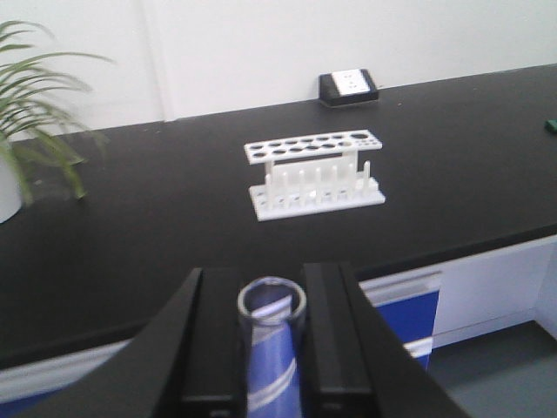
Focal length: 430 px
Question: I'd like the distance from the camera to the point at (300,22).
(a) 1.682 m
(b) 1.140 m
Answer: b

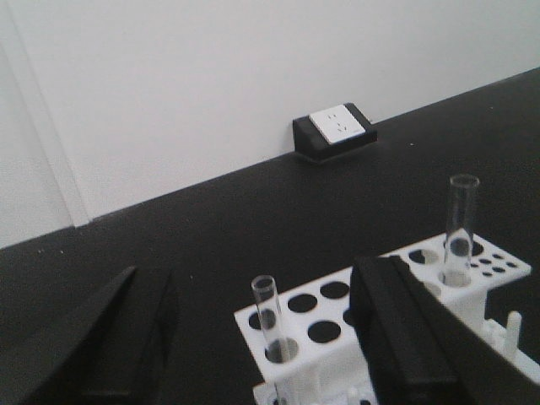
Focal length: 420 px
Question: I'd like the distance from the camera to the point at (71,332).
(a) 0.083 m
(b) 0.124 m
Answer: a

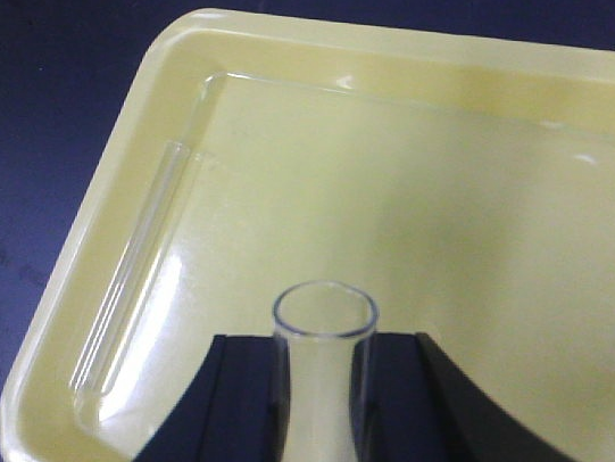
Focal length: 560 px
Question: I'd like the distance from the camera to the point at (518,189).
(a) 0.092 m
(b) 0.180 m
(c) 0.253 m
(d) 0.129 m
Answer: c

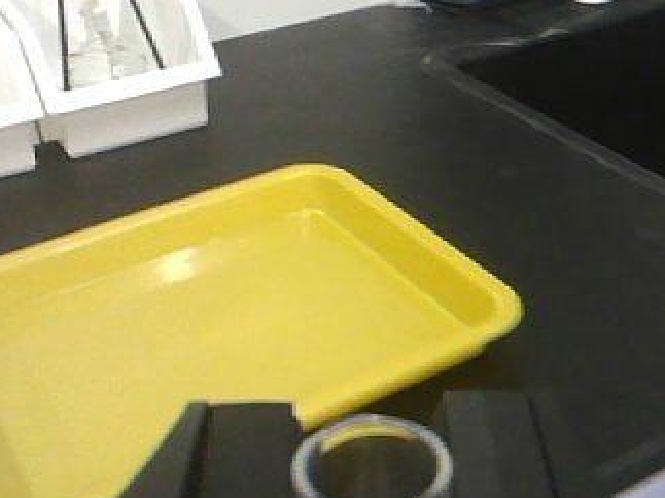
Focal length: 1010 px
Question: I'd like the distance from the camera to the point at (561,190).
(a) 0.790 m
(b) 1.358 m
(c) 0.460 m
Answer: a

